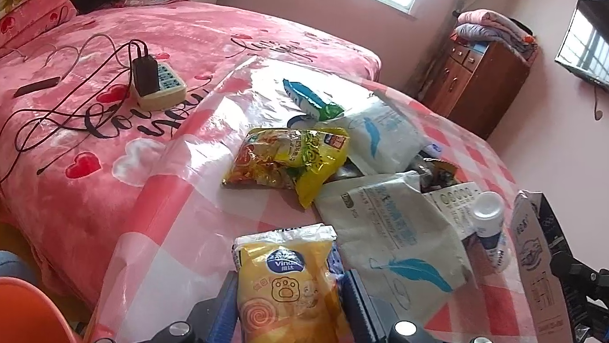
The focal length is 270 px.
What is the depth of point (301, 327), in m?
0.102
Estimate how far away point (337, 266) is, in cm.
12.2
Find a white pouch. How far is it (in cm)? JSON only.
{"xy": [410, 258], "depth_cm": 16.3}
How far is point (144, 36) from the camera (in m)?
0.718
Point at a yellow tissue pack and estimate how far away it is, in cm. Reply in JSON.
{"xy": [297, 340], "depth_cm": 9.9}
